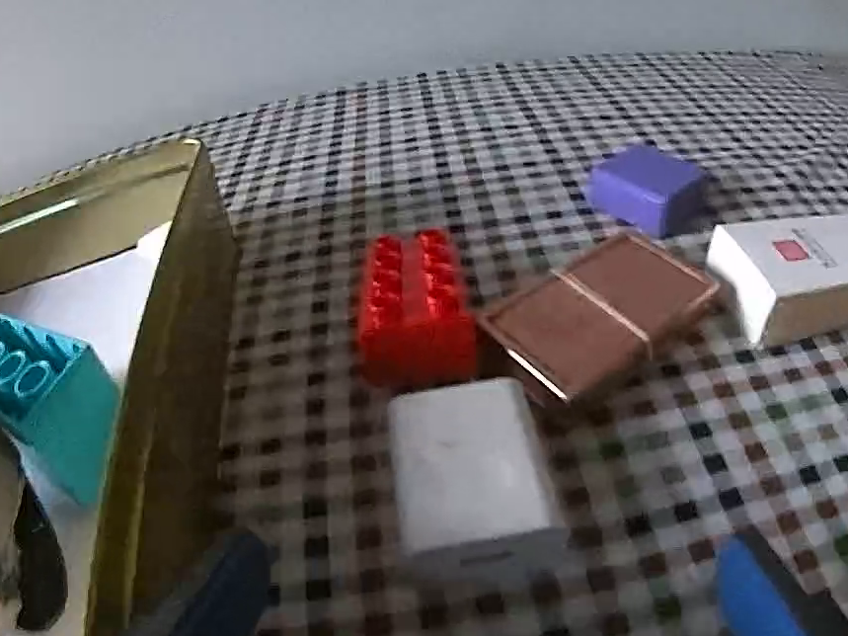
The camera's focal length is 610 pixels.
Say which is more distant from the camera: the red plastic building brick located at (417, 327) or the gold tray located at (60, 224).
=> The more distant is the gold tray.
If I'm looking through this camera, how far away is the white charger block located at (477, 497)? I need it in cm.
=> 13.1 cm or so.
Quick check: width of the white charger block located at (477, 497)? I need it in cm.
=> Around 3.5 cm, I'd say.
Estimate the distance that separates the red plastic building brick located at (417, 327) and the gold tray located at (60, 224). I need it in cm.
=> Just about 19.6 cm.
